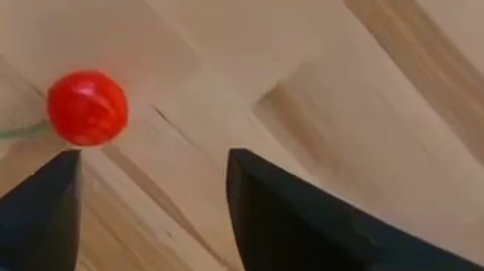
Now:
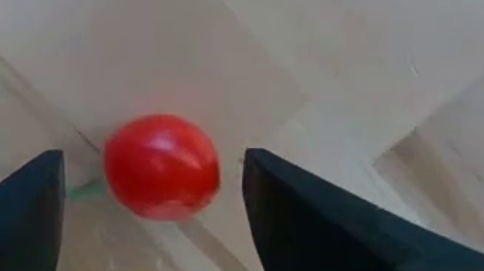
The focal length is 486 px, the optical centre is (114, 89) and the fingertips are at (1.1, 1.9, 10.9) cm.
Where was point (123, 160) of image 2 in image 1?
[61, 103]
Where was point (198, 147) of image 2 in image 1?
[114, 94]
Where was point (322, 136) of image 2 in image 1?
[212, 88]
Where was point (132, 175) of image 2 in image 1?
[67, 114]
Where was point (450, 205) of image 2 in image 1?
[308, 140]
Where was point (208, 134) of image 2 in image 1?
[121, 85]
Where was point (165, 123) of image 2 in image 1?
[89, 75]
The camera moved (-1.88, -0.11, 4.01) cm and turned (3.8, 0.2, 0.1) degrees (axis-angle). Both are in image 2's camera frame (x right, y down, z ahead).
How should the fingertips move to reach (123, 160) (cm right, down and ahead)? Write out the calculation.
In image 1: (61, 103)
Lens distortion: small
Without the rotation = (61, 103) rotated by (-3.8, -0.2, -0.1) degrees = (59, 135)
Parallax in x = 59 − 123 = -64 px
Pixels from centre = 59 − 114 = -55 px
Depth = (focal length × move right − pixels from centre × move ahead) ÷ parallax = (486 × (-1.88) − (-55) × 4.01) ÷ (-64) = (-913.68 − (-220.55)) ÷ (-64) = -693.13 ÷ (-64) = 10.8 cm
Right of the camera = (x − centre x) × depth ÷ focal length = (123 − 114) × 10.8 ÷ 486 = 0.2 cm
Down from the camera = (y − centre y) × depth ÷ focal length = (160 − 89) × 10.8 ÷ 486 = 1.6 cm
From the fingertips = (right, down, depth) − fingertips = (0.2, 1.6, 10.8) − (1.1, 1.9, 10.9) = (-0.9, -0.3, -0.1) cm
Between the fingers? yes
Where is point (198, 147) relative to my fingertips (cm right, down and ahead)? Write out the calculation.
In image 1: (114, 94)
Lens distortion: small
Without the rotation = (114, 94) rotated by (-3.8, -0.2, -0.1) degrees = (112, 126)
Parallax in x = 112 − 198 = -86 px
Pixels from centre = 112 − 114 = -2 px
Depth = (focal length × move right − pixels from centre × move ahead) ÷ parallax = (486 × (-1.88) − (-2) × 4.01) ÷ (-86) = (-913.68 − (-8.02)) ÷ (-86) = -905.66 ÷ (-86) = 10.5 cm
Right of the camera = (x − centre x) × depth ÷ focal length = (198 − 114) × 10.5 ÷ 486 = 1.8 cm
Down from the camera = (y − centre y) × depth ÷ focal length = (147 − 89) × 10.5 ÷ 486 = 1.3 cm
From the fingertips = (right, down, depth) − fingertips = (1.8, 1.3, 10.5) − (1.1, 1.9, 10.9) = (0.7, -0.6, -0.4) cm
Between the fingers? yes
